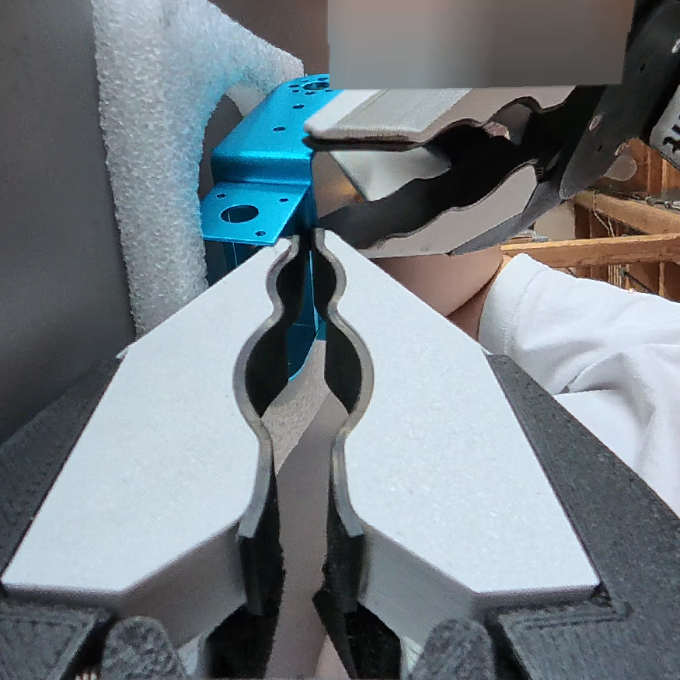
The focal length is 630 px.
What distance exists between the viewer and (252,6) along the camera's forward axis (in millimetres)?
202

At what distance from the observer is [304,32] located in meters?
0.28

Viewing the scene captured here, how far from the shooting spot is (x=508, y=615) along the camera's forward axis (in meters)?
0.07

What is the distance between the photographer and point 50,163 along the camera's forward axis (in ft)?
0.32

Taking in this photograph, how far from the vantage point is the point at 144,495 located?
75mm

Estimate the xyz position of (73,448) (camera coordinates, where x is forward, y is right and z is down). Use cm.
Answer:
(8.0, -3.4, 1.3)

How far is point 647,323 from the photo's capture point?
0.41 meters

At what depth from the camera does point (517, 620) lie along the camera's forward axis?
0.213ft

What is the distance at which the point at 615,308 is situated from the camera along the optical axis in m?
0.42

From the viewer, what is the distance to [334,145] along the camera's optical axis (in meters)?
0.14

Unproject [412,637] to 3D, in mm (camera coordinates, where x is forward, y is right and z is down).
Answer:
(77, 8, 34)
